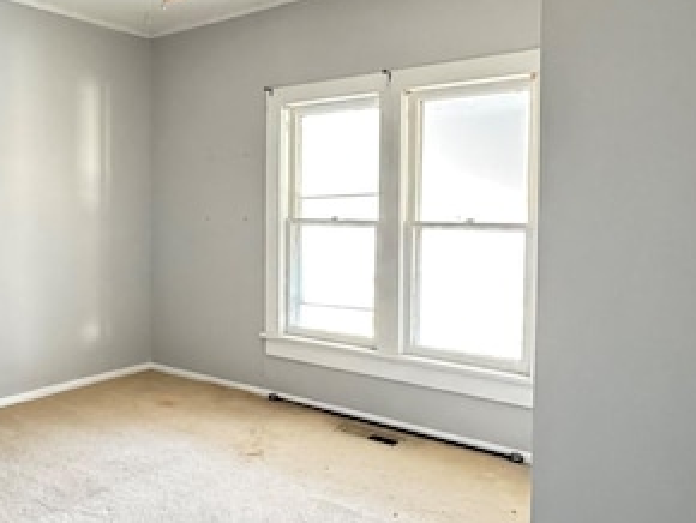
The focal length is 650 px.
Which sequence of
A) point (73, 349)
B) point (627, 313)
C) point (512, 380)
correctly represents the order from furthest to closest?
point (73, 349) > point (512, 380) > point (627, 313)

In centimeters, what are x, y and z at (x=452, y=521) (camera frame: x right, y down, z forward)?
(41, 110, 292)

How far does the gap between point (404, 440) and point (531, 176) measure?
163 centimetres

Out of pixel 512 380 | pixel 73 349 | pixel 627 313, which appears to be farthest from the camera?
pixel 73 349

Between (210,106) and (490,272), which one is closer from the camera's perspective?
(490,272)

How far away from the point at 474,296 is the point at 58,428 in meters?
2.57

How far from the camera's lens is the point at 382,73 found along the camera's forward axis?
3.98m

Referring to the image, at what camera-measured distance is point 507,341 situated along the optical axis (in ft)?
12.5

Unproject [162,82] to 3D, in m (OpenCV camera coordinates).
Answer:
(-1.48, -1.42, 4.88)

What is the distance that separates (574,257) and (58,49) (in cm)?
377

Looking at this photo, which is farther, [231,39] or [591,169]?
[231,39]

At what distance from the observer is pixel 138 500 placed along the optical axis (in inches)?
113

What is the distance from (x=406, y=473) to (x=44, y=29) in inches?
142

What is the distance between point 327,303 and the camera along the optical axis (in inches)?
175

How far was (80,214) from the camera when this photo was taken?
4.46 meters

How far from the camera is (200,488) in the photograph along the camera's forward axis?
10.00 ft

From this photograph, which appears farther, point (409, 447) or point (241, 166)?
point (241, 166)

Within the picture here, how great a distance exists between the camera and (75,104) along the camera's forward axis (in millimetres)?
4345

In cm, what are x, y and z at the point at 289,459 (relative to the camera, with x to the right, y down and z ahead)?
(-34, 105, 348)

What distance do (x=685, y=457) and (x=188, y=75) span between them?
4059 millimetres

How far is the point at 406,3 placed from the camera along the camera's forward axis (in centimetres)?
388

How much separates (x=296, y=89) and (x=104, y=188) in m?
1.63

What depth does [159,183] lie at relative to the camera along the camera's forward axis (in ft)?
16.3
